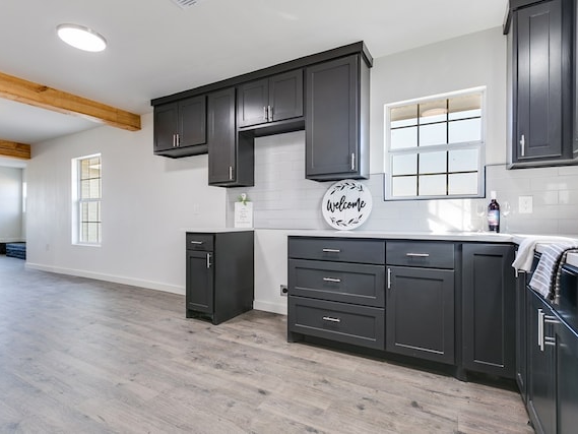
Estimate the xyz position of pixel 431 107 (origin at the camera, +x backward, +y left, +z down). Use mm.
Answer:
(-2771, -1272, -982)

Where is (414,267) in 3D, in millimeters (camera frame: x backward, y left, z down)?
(-2074, -843, 339)

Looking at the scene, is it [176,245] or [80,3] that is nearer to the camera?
[80,3]

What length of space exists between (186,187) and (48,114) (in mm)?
2521

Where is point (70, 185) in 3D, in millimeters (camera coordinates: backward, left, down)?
(-5770, 4044, -584)

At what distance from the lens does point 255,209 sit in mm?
3646

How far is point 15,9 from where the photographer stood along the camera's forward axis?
7.53 ft

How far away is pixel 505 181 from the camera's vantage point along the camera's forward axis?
238cm

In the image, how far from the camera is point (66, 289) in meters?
4.52

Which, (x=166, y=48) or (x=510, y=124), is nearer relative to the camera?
(x=510, y=124)

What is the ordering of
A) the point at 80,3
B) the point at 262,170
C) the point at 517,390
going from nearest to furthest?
the point at 517,390
the point at 80,3
the point at 262,170

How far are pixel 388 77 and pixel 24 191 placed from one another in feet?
36.3

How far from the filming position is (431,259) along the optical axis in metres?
2.03

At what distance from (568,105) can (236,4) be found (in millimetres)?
2306

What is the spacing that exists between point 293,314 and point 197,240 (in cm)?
126

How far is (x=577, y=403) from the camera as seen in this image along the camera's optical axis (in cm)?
93

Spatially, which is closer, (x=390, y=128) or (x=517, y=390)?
(x=517, y=390)

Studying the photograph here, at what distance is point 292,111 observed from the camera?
2998 mm

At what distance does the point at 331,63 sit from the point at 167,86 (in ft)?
6.62

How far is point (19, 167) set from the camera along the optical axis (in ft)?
30.3

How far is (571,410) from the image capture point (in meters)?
0.98

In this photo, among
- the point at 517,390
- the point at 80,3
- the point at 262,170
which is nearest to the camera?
the point at 517,390

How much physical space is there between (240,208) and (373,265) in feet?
6.48
